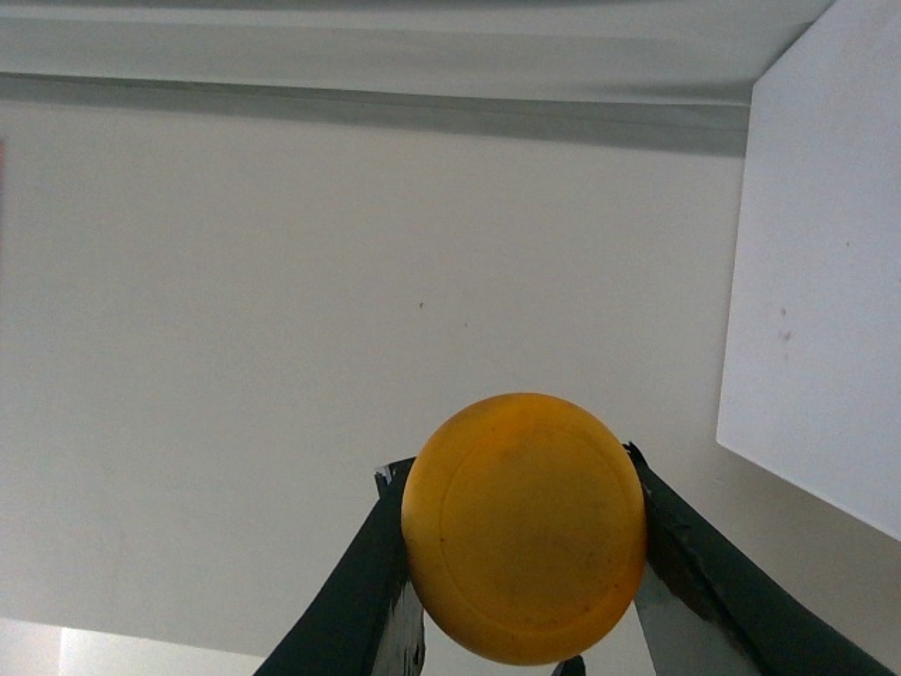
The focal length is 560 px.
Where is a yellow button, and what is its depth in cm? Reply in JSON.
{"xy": [524, 513], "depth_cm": 7.9}
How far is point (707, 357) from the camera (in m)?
0.755
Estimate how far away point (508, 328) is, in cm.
78.0
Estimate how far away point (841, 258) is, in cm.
50.1
